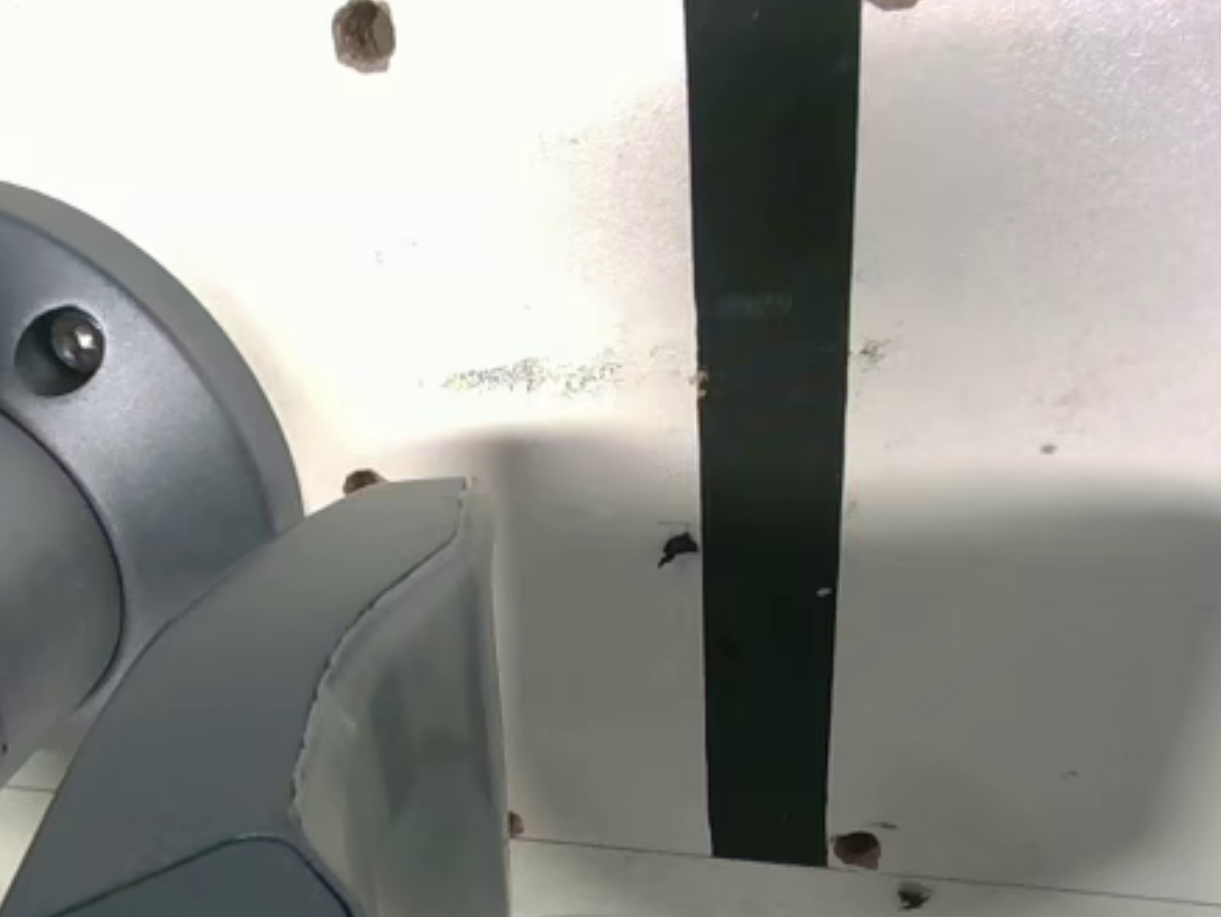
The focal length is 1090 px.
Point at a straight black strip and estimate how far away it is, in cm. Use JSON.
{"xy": [776, 394], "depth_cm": 15.1}
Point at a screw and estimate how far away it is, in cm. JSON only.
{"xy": [76, 341], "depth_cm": 15.8}
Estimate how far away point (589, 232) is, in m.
0.146
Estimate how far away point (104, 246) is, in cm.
15.9
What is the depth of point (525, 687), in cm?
18.9
